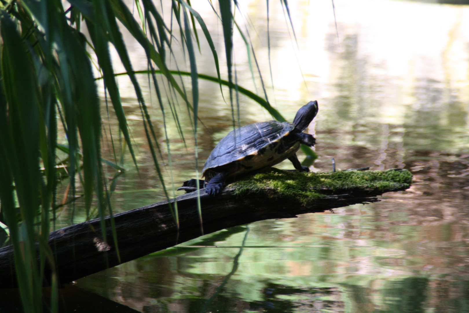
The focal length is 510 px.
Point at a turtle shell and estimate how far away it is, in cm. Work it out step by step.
Position in the image: (252, 149)
Edge pixels: (204, 165), (294, 128)
Apparent span = √((294 − 204)² + (165 − 128)²) = 97 px
Physical span ≈ 18.0 cm
Distance from the camera = focal length × physical span / apparent span = 510 × 18.0 / 97 = 94.6 cm
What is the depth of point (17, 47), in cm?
45.2
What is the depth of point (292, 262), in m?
1.026
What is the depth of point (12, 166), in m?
0.448
